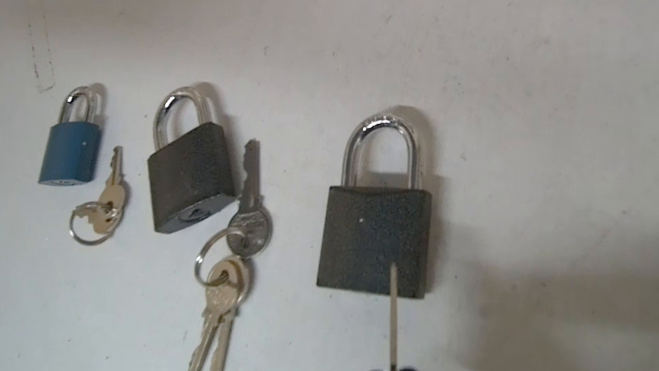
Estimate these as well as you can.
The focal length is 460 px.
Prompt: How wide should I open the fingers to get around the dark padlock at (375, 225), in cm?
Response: 3.2cm

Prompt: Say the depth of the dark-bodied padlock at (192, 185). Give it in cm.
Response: 16.5cm

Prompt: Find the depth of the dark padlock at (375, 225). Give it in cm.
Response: 13.3cm

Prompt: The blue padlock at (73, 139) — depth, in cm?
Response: 20.2cm

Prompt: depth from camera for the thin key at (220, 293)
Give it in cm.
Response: 15.7cm

